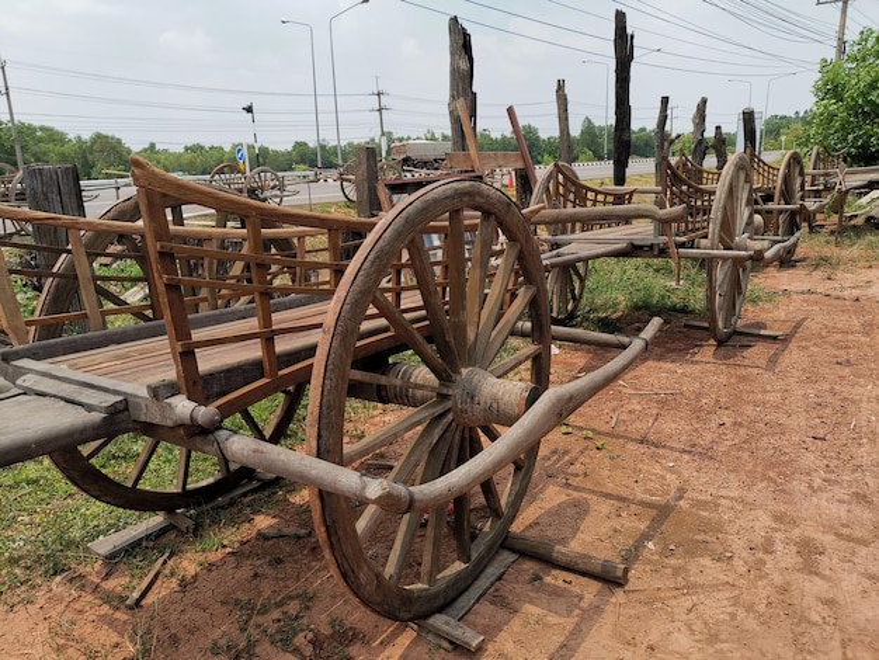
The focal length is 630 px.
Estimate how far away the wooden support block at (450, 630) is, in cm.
248.0
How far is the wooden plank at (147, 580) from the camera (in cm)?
295.7
